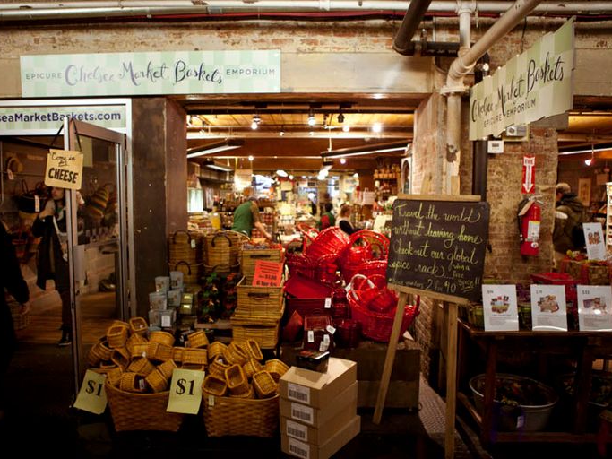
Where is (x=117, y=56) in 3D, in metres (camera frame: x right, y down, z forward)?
(-2.13, -1.95, 4.68)

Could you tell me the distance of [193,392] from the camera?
11.4ft

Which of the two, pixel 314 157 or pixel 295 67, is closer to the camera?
pixel 295 67

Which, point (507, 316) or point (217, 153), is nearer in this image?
point (507, 316)

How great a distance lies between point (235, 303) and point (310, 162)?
9.36 meters

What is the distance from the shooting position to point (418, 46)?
14.4 ft

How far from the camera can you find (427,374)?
4786mm

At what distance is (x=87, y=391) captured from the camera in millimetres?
3719

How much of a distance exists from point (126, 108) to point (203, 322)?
8.61ft

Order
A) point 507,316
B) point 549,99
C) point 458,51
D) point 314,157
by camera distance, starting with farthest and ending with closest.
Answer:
point 314,157
point 458,51
point 507,316
point 549,99

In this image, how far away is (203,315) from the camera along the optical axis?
4.55 meters

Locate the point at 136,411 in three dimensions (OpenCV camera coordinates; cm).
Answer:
(-142, 152, 349)

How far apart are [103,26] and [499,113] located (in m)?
4.26

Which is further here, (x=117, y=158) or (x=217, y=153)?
(x=217, y=153)

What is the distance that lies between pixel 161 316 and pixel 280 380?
169 centimetres

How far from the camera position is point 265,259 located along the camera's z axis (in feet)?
15.1

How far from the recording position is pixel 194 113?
6.43m

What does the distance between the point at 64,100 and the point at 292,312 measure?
360 centimetres

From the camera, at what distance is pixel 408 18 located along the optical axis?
3806 millimetres

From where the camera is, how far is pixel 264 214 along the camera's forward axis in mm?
12238

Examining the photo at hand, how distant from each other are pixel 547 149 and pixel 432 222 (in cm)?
211

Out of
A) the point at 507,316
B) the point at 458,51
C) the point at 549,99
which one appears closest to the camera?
the point at 549,99

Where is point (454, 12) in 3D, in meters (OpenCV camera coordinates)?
(1.55, -2.28, 4.48)
